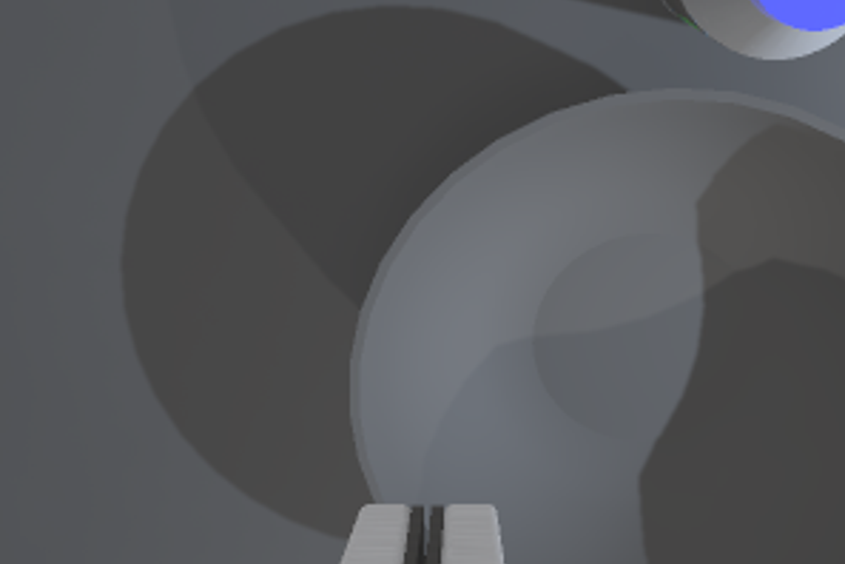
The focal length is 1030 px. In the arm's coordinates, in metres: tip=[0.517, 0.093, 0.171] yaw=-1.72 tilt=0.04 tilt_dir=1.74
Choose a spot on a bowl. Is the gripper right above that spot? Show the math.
Bowl: pixel (675, 371)
Spot straight below the gripper: (482, 212)
Error right in the image ≈ 0.067 m
Error up in the image ≈ -0.065 m
Image right, in the arm's axes = (cos(yaw), sin(yaw)) = (cos(-1.72), sin(-1.72)) = (-0.149, -0.989)
Image up, in the arm's axes = (-sin(yaw), cos(yaw)) = (0.989, -0.149)
Move = error right · image right + error up · image up = 0.067 · (-0.149, -0.989) + (-0.065) · (0.989, -0.149) = (-0.074, -0.057) m
Target = tip + move = (0.517, 0.093) + (-0.074, -0.057) = (0.443, 0.036) m
Distance to move = √((-0.074)² + (-0.057)²) = 0.093 m
Lined up (within 0.02 m)? 0.093 ≥ 0.02, so no
